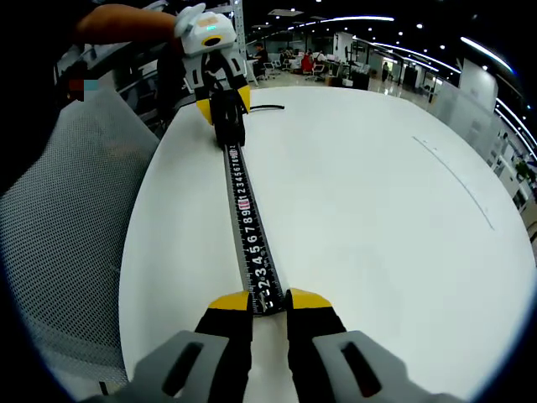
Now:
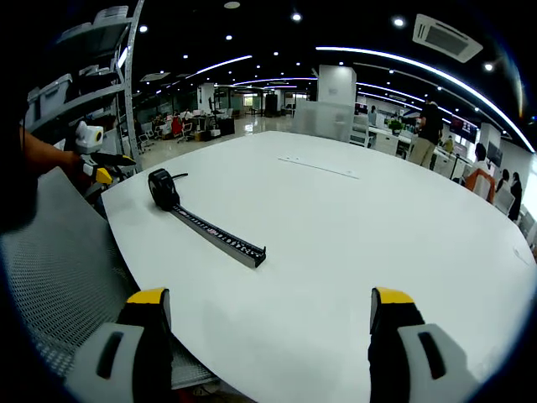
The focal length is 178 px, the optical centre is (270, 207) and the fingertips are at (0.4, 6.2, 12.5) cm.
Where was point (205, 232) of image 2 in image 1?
[234, 202]
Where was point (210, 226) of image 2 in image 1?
[249, 193]
